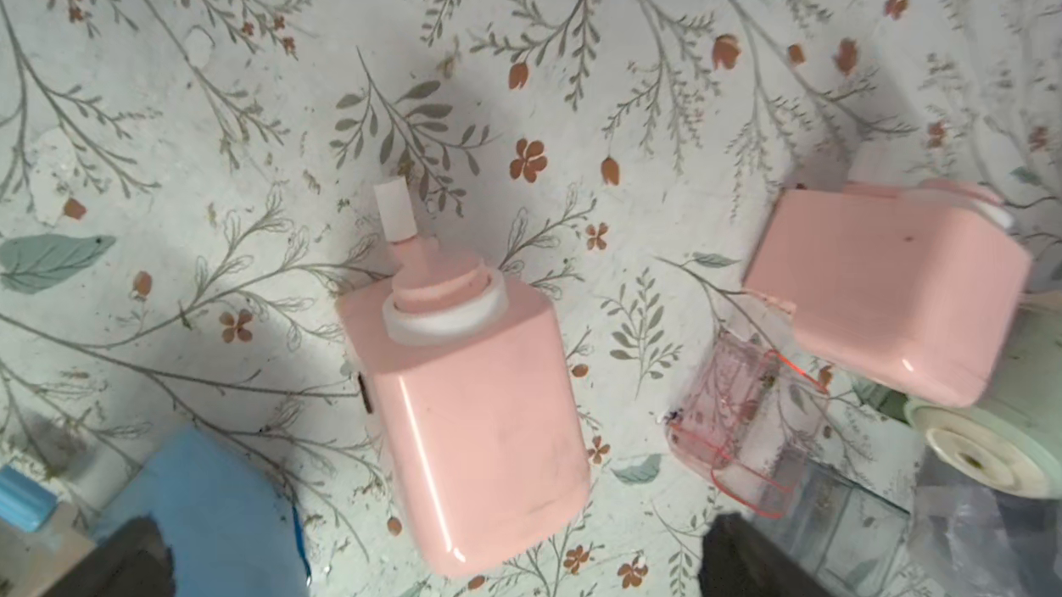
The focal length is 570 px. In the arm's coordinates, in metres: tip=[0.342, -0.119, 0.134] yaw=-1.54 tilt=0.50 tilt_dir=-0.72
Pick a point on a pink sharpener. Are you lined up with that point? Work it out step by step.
Pink sharpener: pixel (466, 415)
Spot straight below the gripper: (381, 419)
Offset right in the image ≈ 0.021 m
Offset up in the image ≈ -0.001 m
Image right, in the arm's axes = (cos(yaw), sin(yaw)) = (cos(-1.54), sin(-1.54)) = (0.031, -1.000)
Image up, in the arm's axes = (-sin(yaw), cos(yaw)) = (1.000, 0.031)
Move = offset right × image right + offset up × image up = 0.021 × (0.031, -1.000) + (-0.001) × (1.000, 0.031) = (0.000, -0.021) m
Target = tip + move = (0.342, -0.119) + (0.000, -0.021) = (0.342, -0.140) m
Distance to move = √(0.000² + (-0.021)²) = 0.021 m
Lined up (within 0.02 m)? 0.021 ≥ 0.02, so no
